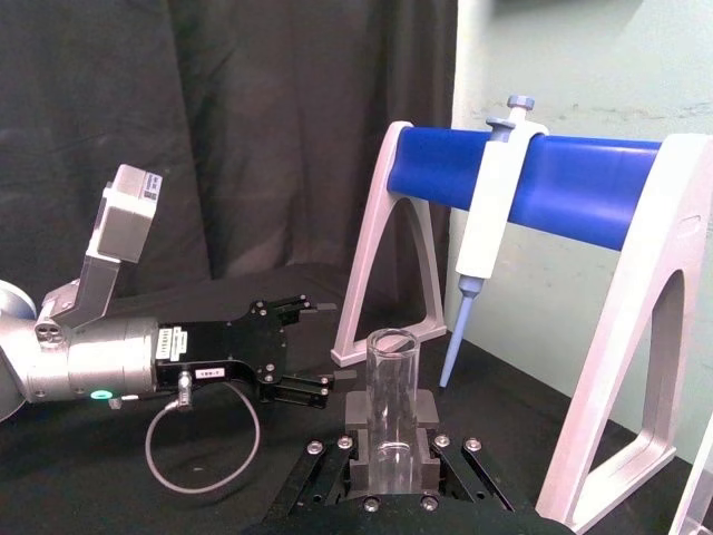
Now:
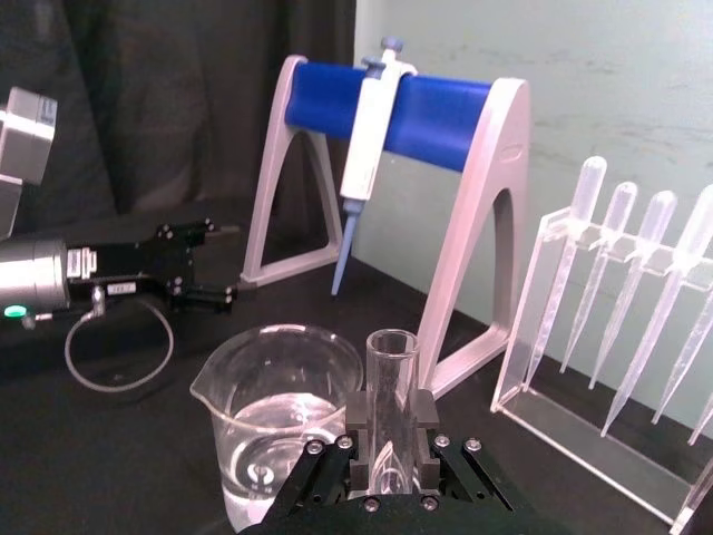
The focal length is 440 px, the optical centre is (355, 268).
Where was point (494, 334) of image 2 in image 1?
[646, 448]
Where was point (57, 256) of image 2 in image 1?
[148, 337]
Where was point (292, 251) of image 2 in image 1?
[386, 324]
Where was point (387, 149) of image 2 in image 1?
[511, 220]
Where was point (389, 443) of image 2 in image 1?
moved
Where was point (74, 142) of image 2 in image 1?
[177, 210]
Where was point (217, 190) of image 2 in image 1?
[308, 255]
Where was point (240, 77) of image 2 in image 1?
[336, 145]
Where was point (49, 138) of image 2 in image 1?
[150, 215]
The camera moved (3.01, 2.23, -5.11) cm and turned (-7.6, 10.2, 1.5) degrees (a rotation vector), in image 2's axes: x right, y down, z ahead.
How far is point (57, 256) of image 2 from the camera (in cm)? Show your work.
In image 1: (148, 337)
Lens distortion: small
Corrected for the turn = (148, 337) rotated by (7.6, -10.2, -1.5) degrees = (47, 289)
Parallax in y = 289 - 256 = 33 px
Pixels from centre = 289 - 268 = 21 px
Depth = (focal length · move down - pixels from centre · move ahead) / parallax = (440 · 2.23 - 21 · (-5.11)) / 33 = (981.2 - (-107.31)) / 33 = 1088.51 / 33 = 33.0 cm
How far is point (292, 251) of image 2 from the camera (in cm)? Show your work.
In image 1: (386, 324)
Lens distortion: small
Corrected for the turn = (386, 324) rotated by (7.6, -10.2, -1.5) degrees = (308, 265)
Parallax in x = 308 - 292 = 16 px
Pixels from centre = 308 - 355 = -47 px
Depth = (focal length · move right - pixels from centre · move ahead) / parallax = (440 · 3.01 - (-47) · (-5.11)) / 16 = (1324.4 - 240.17) / 16 = 1084.23 / 16 = 67.8 cm
